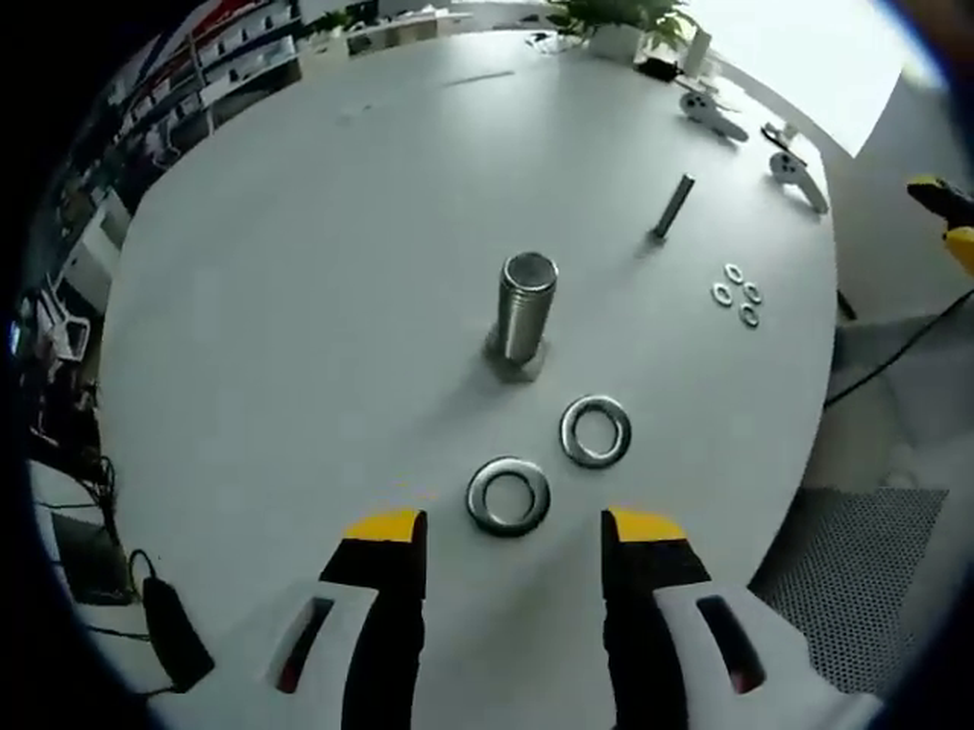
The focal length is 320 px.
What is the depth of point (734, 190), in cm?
25.9
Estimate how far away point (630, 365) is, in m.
0.163
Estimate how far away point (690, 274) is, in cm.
19.4
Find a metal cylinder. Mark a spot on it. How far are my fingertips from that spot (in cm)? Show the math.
Where the fingertips would meet: at (503, 495), depth ~ 12.4 cm
Metal cylinder: at (528, 274), depth ~ 10.0 cm
Ahead = object depth - fingertip depth = 10.0 - 12.4 = -2.4 cm
Right of the fingertips ~ 0.9 cm
Down from the fingertips ~ -8.1 cm
Distance = sqrt(ahead**2 + right**2 + down**2) = sqrt((-2.4)**2 + 0.9**2 + (-8.1)**2) = 8.5 cm
